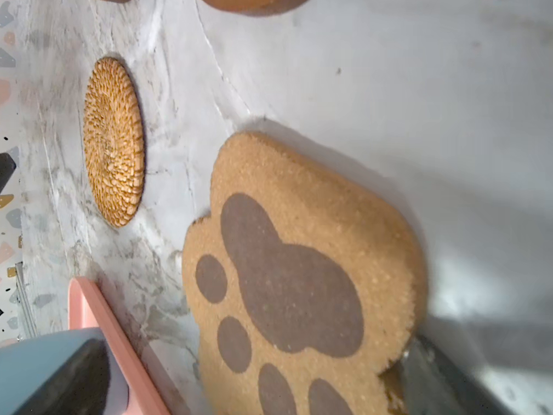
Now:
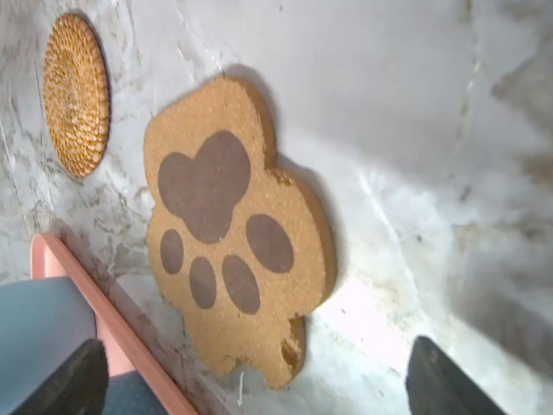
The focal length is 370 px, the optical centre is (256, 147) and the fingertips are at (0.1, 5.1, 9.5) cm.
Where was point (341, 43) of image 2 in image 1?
[422, 120]
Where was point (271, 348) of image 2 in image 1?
out of view
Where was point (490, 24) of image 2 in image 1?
out of view
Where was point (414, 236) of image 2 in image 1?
[536, 404]
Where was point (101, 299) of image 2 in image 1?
[132, 359]
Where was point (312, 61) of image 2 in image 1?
[381, 138]
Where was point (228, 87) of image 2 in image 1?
[271, 155]
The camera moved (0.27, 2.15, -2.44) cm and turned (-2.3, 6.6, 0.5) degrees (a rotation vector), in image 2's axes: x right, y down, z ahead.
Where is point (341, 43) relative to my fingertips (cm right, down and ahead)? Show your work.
Match in image 1: (422, 120)
Lens distortion: small
With the camera's turn undone = (422, 120) rotated by (2.3, -6.6, -0.5) degrees = (373, 105)
Shift in y = 105 − 43 = 62 px
Pixels from centre = 105 − 147 = -42 px
Depth = (focal length × move down − pixels from centre × move ahead) / shift = (370 × 2.15 − (-42) × (-2.44)) / 62 = (795.5 − 102.48) / 62 = 693.02 / 62 = 11.2 cm
Right of the camera ≈ 2.6 cm
Down from the camera ≈ -2.9 cm
Offset = (right, down, depth) − fingertips = (2.6, -2.9, 11.2) − (0.1, 5.1, 9.5) = (2.5, -8.0, 1.7) cm
Between the fingers? no
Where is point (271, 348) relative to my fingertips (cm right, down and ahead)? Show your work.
Match in image 1: out of view, so can't triangulate
Depth by eye ≈ 14.6 cm
Right of the camera ≈ 0.6 cm
Down from the camera ≈ 7.4 cm
Offset = (right, down, depth) − fingertips = (0.6, 7.4, 14.6) − (0.1, 5.1, 9.5) = (0.5, 2.3, 5.1) cm
Between the fingers? no
